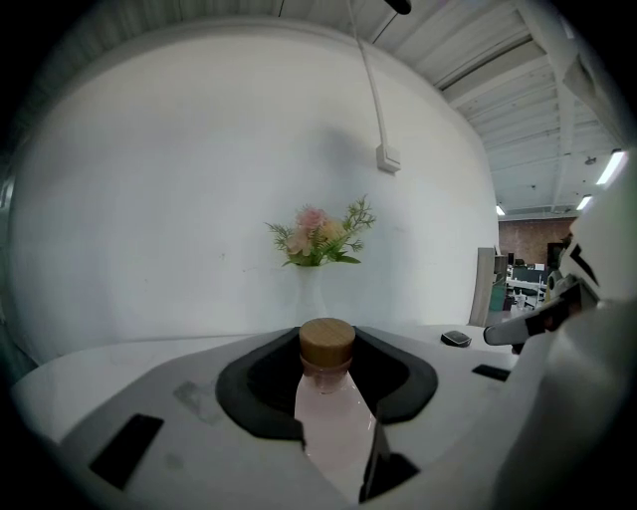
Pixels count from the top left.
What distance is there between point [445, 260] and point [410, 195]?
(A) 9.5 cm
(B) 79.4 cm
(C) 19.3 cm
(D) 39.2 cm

(D)

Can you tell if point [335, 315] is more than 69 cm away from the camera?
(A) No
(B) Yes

(A)

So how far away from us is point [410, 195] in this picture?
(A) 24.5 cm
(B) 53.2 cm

(B)

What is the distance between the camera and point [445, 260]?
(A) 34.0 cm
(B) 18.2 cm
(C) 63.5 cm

(C)

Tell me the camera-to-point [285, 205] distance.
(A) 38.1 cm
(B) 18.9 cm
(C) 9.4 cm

(A)

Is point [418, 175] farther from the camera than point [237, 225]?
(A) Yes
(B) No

(A)

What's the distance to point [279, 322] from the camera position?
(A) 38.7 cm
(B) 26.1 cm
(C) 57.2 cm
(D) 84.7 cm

(A)

